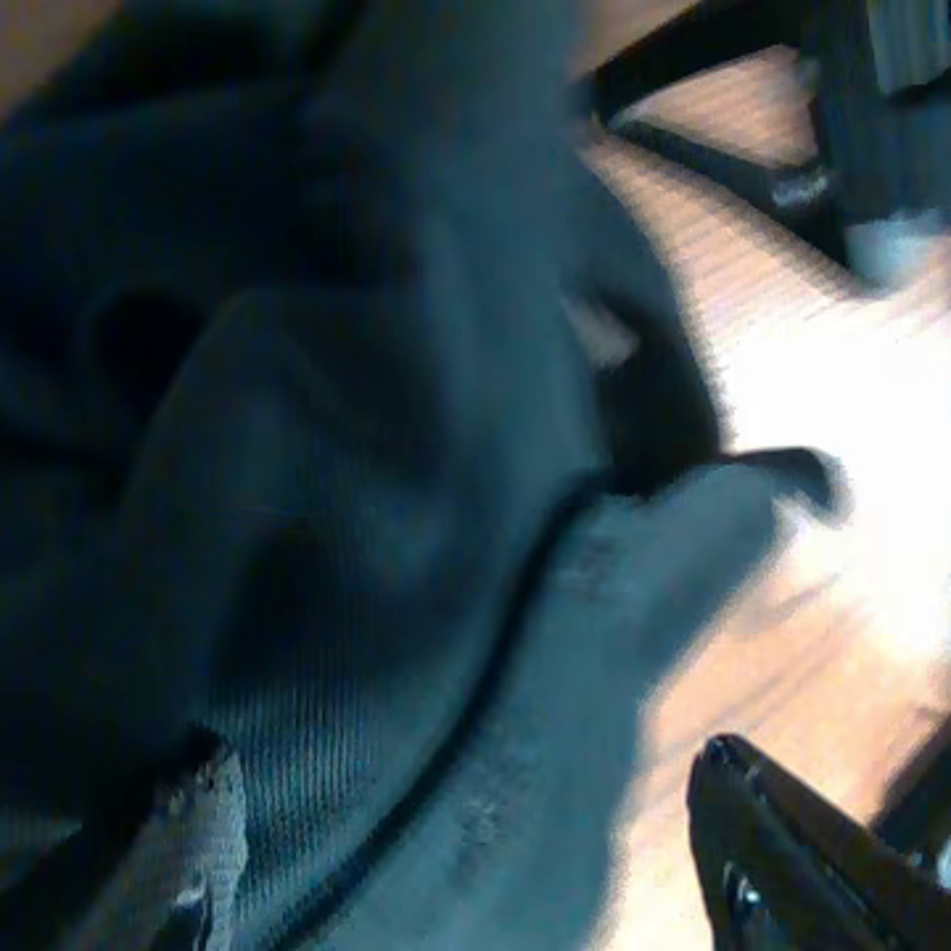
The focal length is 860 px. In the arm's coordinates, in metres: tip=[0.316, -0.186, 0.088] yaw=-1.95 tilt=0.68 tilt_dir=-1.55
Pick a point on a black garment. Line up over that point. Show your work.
Black garment: pixel (130, 447)
Spot straight below the gripper: (171, 558)
Error right in the picture ≈ -0.009 m
Error up in the picture ≈ 0.025 m
Picture right, in the arm's axes = (cos(yaw), sin(yaw)) = (cos(-1.95), sin(-1.95)) = (-0.370, -0.929)
Picture up, in the arm's axes = (-sin(yaw), cos(yaw)) = (0.929, -0.370)
Move = error right × picture right + error up × picture up = -0.009 × (-0.370, -0.929) + 0.025 × (0.929, -0.370) = (0.027, -0.001) m
Goal = tip + move = (0.316, -0.186) + (0.027, -0.001) = (0.343, -0.187) m
Length of the move = √(0.027² + (-0.001)²) = 0.027 m
Lined up before the move (within 0.02 m)? 0.027 ≥ 0.02, so no
